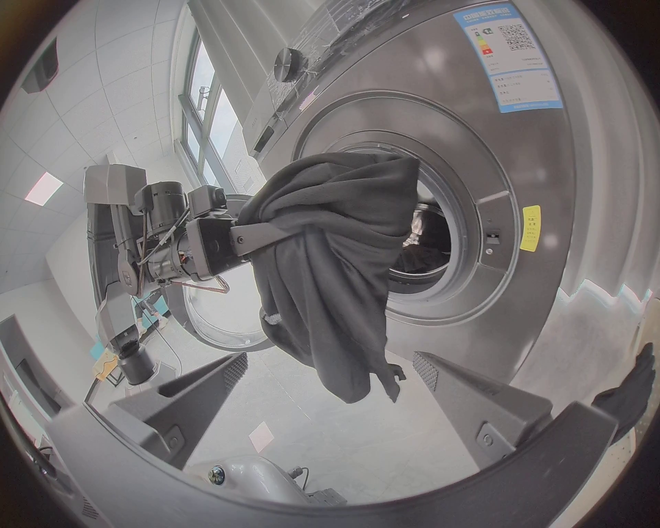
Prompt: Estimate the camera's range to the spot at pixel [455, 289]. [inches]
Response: about 10.0 inches

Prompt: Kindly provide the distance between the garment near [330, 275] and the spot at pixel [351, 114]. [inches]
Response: about 8.8 inches

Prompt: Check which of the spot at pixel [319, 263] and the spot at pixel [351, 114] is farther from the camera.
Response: the spot at pixel [351, 114]

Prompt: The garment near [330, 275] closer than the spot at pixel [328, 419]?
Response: yes

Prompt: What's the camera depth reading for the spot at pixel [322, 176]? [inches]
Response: about 4.8 inches

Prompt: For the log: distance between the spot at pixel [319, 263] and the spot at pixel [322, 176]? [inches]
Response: about 2.6 inches

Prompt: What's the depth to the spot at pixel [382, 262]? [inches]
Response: about 5.5 inches

